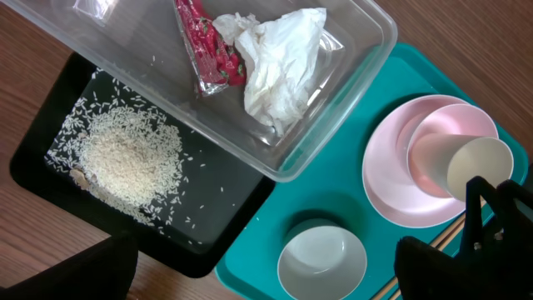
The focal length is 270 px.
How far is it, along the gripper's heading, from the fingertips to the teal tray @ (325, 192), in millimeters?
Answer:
Around 250 mm to go.
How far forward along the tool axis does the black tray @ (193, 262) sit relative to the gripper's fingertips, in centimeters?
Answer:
The black tray @ (193, 262): 20.3 cm.
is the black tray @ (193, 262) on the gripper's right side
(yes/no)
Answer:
No.
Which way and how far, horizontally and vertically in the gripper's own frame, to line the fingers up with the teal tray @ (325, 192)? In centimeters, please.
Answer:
The sideways and vertical offset from the gripper's axis to the teal tray @ (325, 192) is 8.2 cm right and 15.0 cm down.
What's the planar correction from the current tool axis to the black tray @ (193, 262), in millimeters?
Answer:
The gripper should go 105 mm left and 238 mm down.
